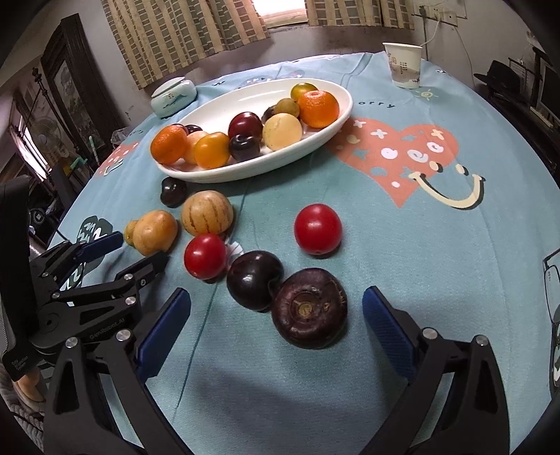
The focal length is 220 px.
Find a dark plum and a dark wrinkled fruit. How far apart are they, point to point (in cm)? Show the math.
Dark plum: at (255, 280), depth ~ 11.5 cm
Dark wrinkled fruit: at (310, 308), depth ~ 10.2 cm
Difference across the image ~ 3.1 cm
Depth difference = 11.5 - 10.2 = 1.3 cm
Distance = sqrt(difference across the image**2 + depth difference**2) = sqrt(3.1**2 + 1.3**2) = 3.4 cm
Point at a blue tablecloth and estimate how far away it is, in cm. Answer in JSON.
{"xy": [385, 245], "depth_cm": 12.9}
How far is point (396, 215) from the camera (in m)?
0.139
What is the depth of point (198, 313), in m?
0.135
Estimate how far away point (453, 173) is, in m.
0.143
